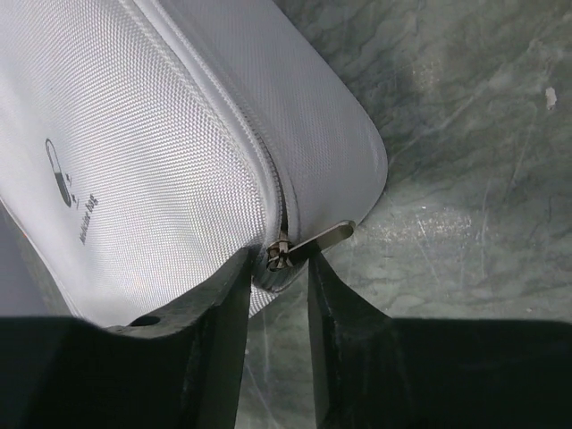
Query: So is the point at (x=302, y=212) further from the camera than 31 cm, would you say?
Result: no
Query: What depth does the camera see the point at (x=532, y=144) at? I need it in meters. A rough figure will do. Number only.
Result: 0.15
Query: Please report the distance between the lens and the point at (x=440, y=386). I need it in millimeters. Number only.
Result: 30
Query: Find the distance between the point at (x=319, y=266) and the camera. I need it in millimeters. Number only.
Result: 118
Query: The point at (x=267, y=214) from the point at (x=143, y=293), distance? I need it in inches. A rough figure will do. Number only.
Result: 4
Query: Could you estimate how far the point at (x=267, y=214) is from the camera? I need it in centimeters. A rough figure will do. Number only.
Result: 12
